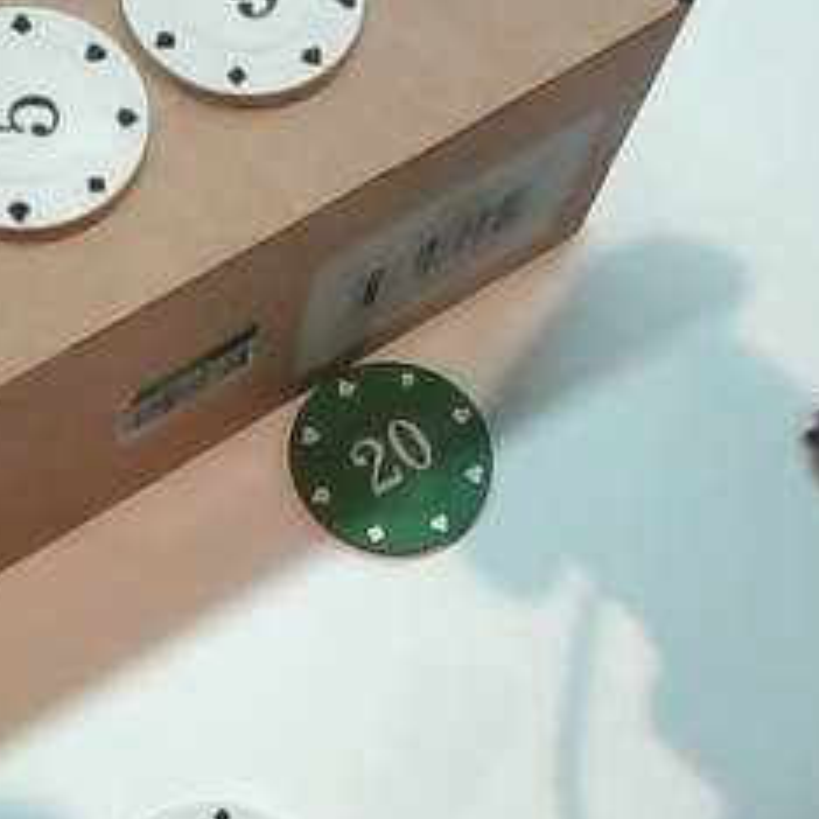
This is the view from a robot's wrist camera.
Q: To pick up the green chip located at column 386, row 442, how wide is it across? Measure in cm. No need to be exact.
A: Something like 4 cm.
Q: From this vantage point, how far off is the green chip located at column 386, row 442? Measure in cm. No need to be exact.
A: Estimated at 30 cm.
